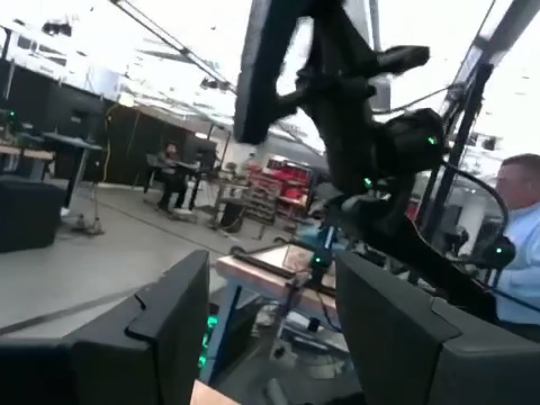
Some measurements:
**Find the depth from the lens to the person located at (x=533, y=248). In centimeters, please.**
about 130 cm

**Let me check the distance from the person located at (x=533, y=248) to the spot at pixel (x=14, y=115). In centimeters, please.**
about 425 cm

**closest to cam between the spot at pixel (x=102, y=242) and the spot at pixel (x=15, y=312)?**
the spot at pixel (x=15, y=312)

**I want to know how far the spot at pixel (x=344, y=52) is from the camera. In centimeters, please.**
about 35 cm

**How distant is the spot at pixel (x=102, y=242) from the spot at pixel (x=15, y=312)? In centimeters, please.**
about 175 cm

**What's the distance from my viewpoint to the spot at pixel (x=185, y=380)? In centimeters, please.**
about 8 cm

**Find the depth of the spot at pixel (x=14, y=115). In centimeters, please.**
about 349 cm

